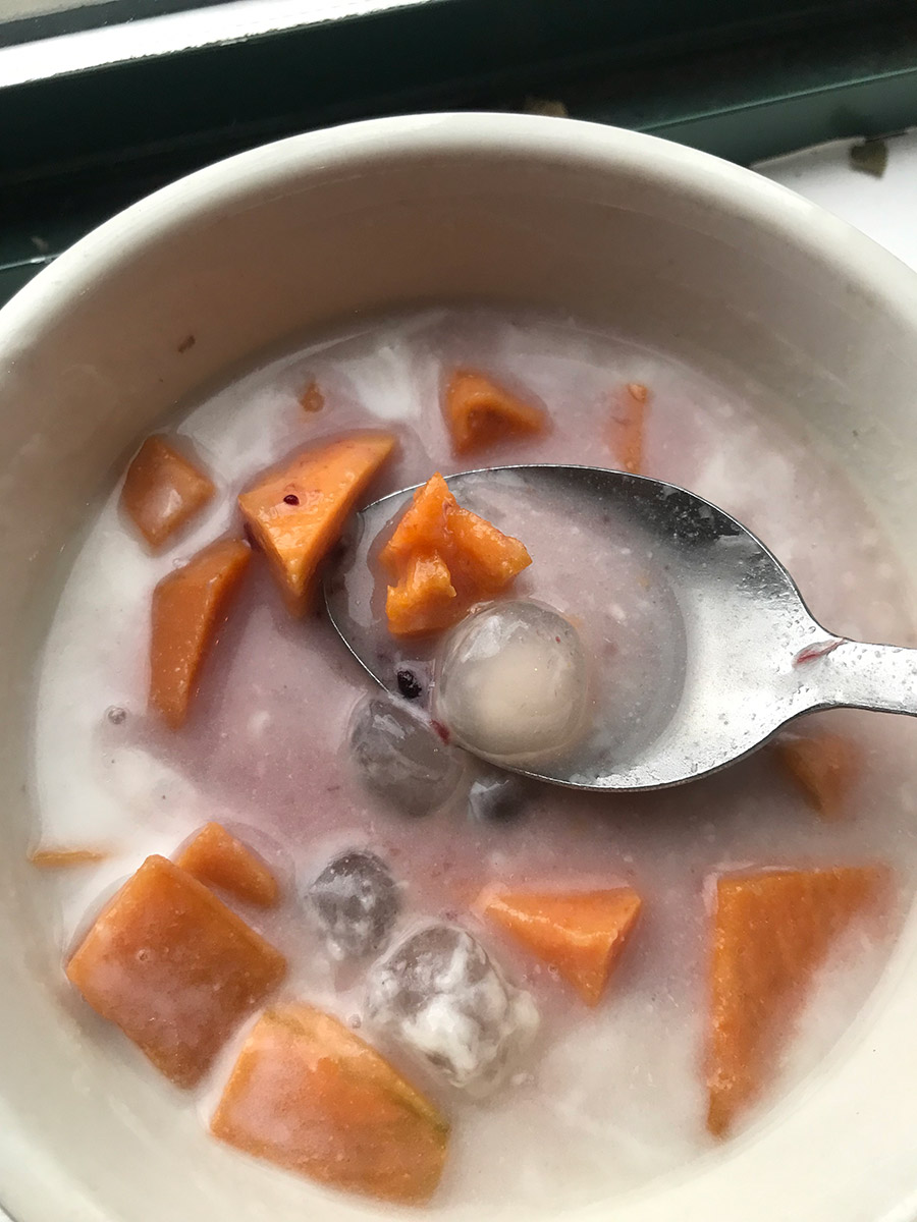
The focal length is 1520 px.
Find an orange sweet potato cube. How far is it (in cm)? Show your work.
Position in the image: (770, 969)
Edges: (707, 1125), (814, 872)
Apparent size = sqrt((814 - 707)**2 + (1125 - 872)**2) = 275 px
True size ~ 3.4 cm
Depth = focal length * true size / apparent size = 1520 * 3.4 / 275 = 18.8 cm
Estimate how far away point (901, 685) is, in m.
0.179
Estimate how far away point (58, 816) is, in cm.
19.0
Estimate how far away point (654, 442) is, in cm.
20.7
